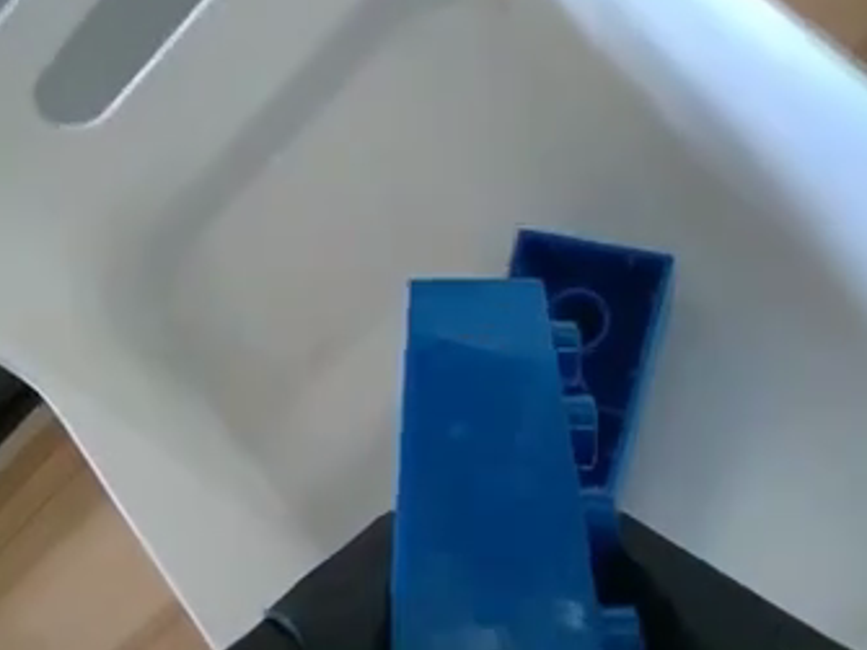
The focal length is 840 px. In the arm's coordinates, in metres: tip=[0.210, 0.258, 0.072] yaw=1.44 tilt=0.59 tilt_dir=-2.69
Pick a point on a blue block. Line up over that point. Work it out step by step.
Blue block: pixel (482, 508)
Going straight down, the gripper lands at: (515, 555)
Offset right in the picture ≈ 0.002 m
Offset up in the picture ≈ 0.005 m
Picture right, in the arm's axes = (cos(yaw), sin(yaw)) = (cos(1.44), sin(1.44)) = (0.130, 0.991)
Picture up, in the arm's axes = (-sin(yaw), cos(yaw)) = (-0.991, 0.130)
Move = offset right · picture right + offset up · picture up = 0.002 · (0.130, 0.991) + 0.005 · (-0.991, 0.130) = (-0.005, 0.003) m
New position = tip + move = (0.210, 0.258) + (-0.005, 0.003) = (0.205, 0.261) m
Distance to move = √((-0.005)² + 0.003²) = 0.006 m
Lined up to begin with (within 0.02 m)? 0.006 < 0.02, so yes
